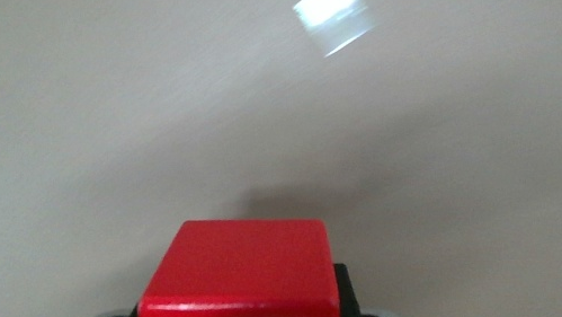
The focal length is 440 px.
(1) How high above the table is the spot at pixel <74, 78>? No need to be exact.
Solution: roughly 0cm
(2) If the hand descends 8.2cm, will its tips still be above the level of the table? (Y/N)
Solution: N
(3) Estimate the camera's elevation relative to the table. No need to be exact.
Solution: roughly 21cm
